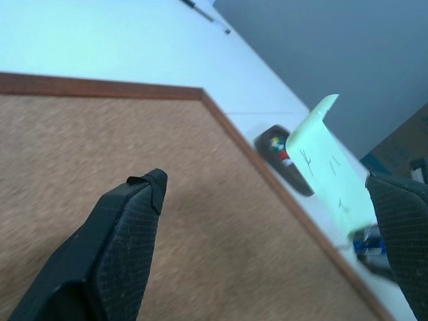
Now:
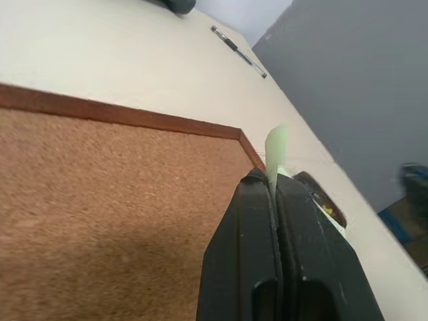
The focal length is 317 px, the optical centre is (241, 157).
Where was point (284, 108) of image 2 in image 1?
[253, 63]
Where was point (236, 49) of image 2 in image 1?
[193, 6]
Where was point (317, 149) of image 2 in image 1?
[291, 101]
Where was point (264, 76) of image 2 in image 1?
[227, 31]
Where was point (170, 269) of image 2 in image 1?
hidden
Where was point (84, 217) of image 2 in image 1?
[17, 201]
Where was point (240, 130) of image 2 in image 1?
[202, 89]
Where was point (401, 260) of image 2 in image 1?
hidden
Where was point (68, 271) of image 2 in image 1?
[0, 263]
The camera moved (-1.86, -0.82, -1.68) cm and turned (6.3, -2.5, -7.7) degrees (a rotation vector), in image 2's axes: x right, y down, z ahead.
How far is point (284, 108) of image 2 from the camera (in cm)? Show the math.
Match in image 1: (253, 63)
Lens distortion: small
Corrected for the turn = (253, 63) rotated by (-6.3, 2.5, 7.7) degrees = (276, 103)
Parallax in x = 276 - 284 = -8 px, too small to triangulate
Depth: about 61.5 cm
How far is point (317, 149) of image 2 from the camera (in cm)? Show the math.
Match in image 1: (291, 101)
Lens distortion: small
Corrected for the turn = (291, 101) rotated by (-6.3, 2.5, 7.7) degrees = (309, 144)
Parallax in x = 309 - 317 = -8 px, too small to triangulate
Depth: about 58.6 cm
